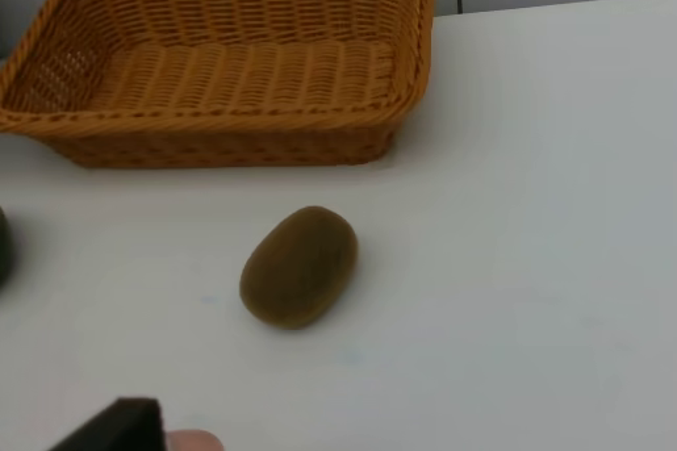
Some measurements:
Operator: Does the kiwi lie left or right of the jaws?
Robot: left
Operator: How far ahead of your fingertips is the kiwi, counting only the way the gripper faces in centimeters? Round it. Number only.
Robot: 31
